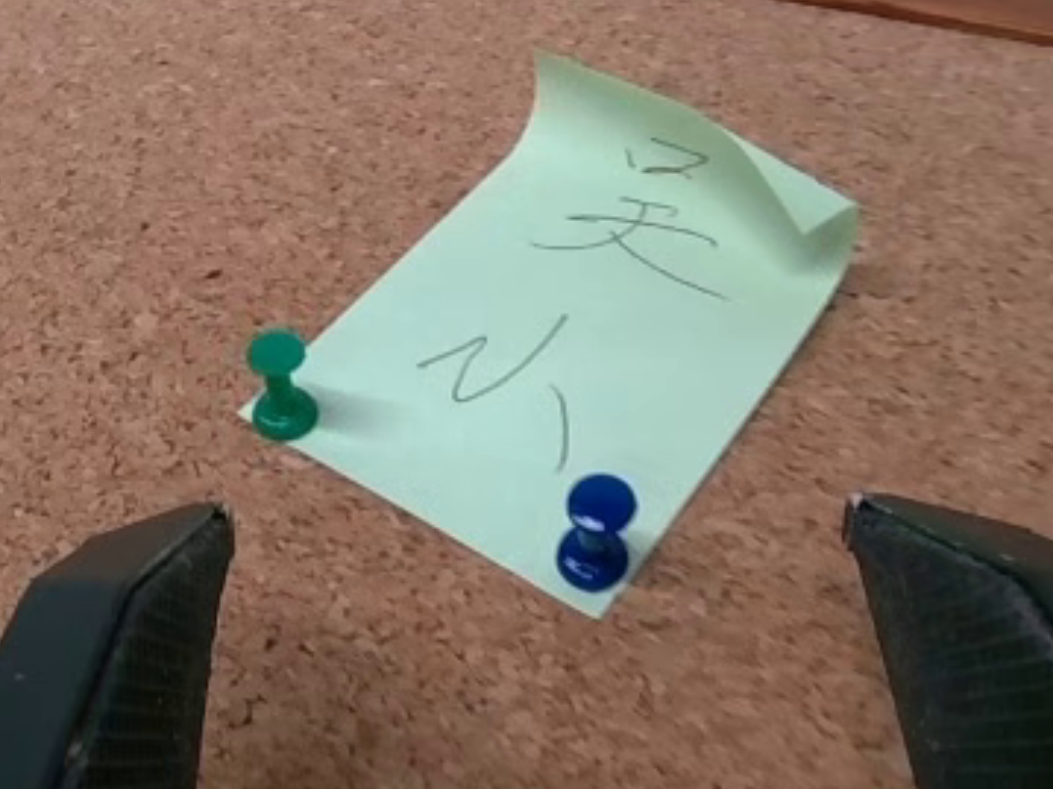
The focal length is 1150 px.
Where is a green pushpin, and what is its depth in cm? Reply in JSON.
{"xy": [285, 412], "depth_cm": 13.4}
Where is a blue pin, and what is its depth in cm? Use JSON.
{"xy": [593, 552], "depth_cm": 11.8}
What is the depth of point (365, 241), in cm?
15.7
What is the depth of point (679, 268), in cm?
14.8
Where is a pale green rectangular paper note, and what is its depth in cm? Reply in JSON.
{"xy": [599, 315], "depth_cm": 14.3}
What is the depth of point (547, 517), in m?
0.124
